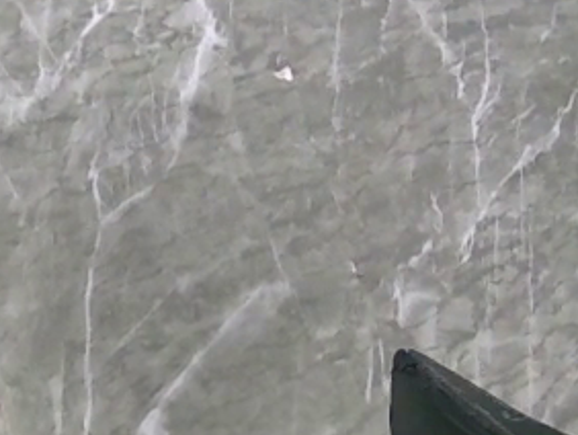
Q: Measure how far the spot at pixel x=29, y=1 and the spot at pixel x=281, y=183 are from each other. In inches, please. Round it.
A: about 6 in
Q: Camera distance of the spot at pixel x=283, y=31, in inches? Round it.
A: about 16 in
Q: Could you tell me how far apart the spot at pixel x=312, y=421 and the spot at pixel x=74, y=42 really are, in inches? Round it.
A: about 8 in
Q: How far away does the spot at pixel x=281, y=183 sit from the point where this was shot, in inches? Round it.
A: about 15 in
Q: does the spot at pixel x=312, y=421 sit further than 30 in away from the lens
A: no
